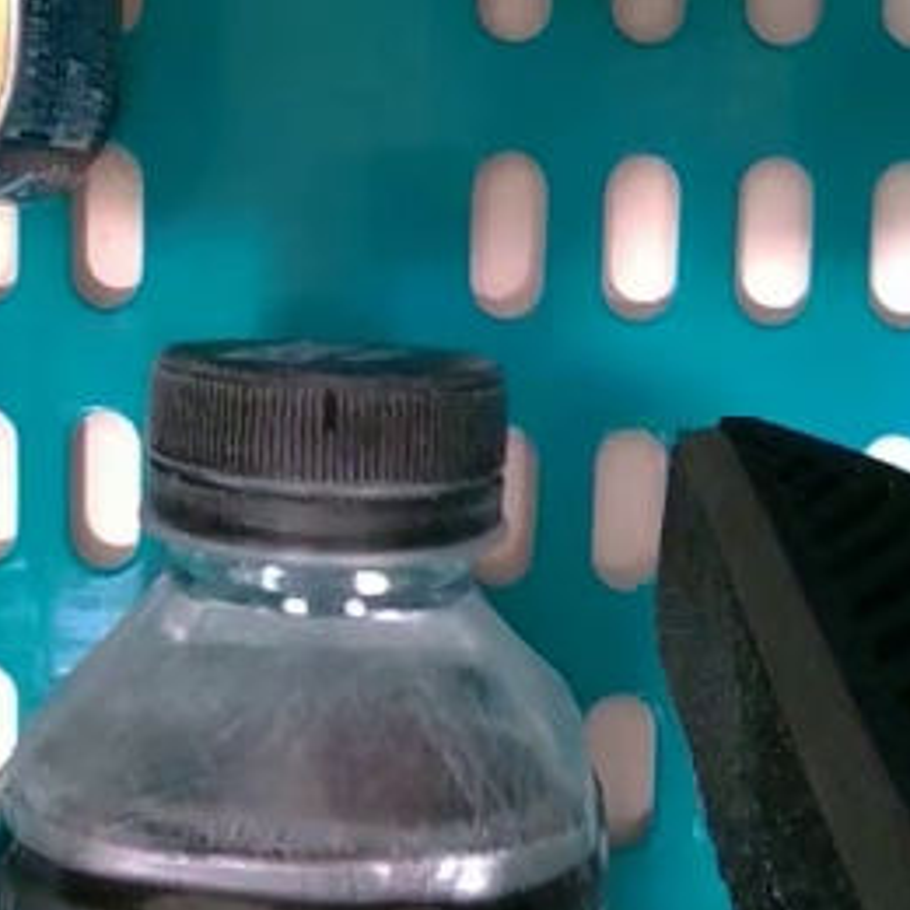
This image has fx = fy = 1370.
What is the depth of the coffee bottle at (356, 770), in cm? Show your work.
Physical size ≈ 6.1 cm
Endpoints: (5, 770), (589, 770)
Size in pixels = 589 − 5 = 584 px
Distance = focal length × physical size / size in pixels = 1370 × 6.1 / 584 = 14.3 cm
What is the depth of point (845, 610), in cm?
9.4
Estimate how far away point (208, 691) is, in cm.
13.6
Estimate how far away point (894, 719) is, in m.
0.083
